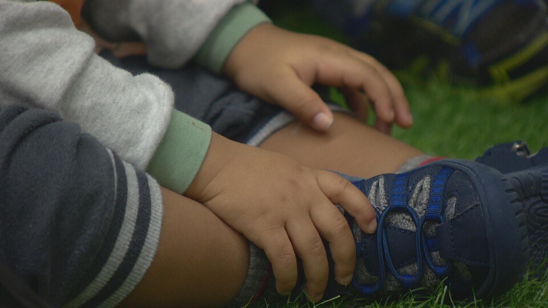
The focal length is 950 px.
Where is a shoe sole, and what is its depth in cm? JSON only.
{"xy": [498, 226], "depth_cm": 48.4}
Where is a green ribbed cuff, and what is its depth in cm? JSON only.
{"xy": [180, 152], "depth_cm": 52.8}
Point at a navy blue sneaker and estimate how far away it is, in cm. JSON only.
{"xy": [442, 231], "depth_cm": 50.9}
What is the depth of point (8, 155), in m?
0.463
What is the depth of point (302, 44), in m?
0.663
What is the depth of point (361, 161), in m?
0.618
